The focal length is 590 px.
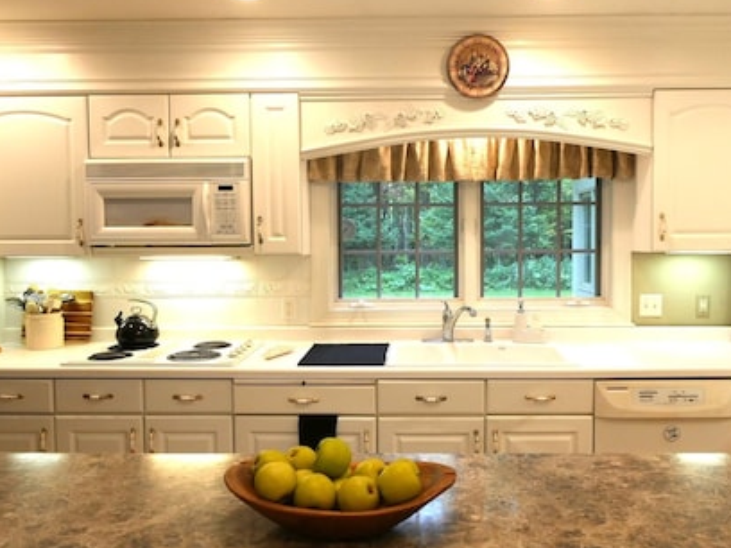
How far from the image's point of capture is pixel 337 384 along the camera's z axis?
2435 millimetres

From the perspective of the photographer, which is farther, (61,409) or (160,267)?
(160,267)

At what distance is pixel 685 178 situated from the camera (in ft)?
8.39

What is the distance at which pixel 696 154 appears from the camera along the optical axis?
8.35ft

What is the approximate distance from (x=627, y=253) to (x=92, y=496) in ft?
8.34

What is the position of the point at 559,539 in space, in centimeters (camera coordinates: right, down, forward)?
(32, 44, 97)

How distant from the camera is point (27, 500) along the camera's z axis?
1193mm

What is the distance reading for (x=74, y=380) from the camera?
2.55 m

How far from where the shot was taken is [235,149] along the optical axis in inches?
108

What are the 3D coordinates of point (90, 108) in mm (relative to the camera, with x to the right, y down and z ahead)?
(-1238, -755, 2776)

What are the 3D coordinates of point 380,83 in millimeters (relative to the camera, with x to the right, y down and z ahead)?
(75, -864, 2656)

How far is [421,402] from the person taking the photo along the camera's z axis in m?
2.40

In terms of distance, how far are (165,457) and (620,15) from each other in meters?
2.48

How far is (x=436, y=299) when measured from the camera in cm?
306

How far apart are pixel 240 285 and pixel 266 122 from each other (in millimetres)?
838

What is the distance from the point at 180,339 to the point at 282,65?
4.69 ft

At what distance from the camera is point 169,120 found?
2.75 m

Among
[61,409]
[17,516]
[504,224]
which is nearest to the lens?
[17,516]

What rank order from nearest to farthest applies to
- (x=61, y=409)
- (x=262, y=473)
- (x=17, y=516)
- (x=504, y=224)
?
(x=262, y=473)
(x=17, y=516)
(x=61, y=409)
(x=504, y=224)

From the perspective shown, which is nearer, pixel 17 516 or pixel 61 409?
pixel 17 516

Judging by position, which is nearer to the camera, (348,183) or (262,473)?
(262,473)

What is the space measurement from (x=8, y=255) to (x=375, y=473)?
2515mm

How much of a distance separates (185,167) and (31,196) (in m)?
0.74
